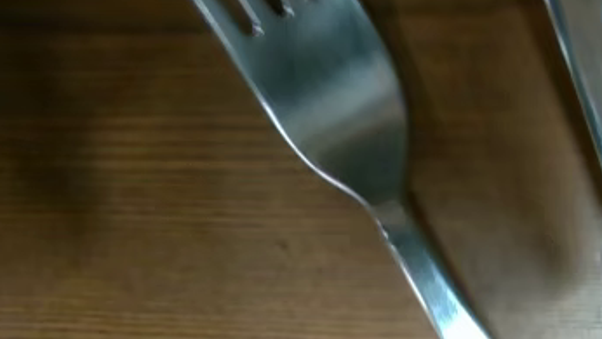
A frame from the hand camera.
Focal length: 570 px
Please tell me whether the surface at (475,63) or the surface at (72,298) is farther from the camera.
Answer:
the surface at (72,298)
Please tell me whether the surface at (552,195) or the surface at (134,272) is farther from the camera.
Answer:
the surface at (134,272)
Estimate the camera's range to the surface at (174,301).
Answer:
roughly 13.5 centimetres
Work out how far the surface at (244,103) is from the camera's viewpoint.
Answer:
roughly 12.0 centimetres
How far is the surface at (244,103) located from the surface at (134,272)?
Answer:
roughly 4.9 centimetres
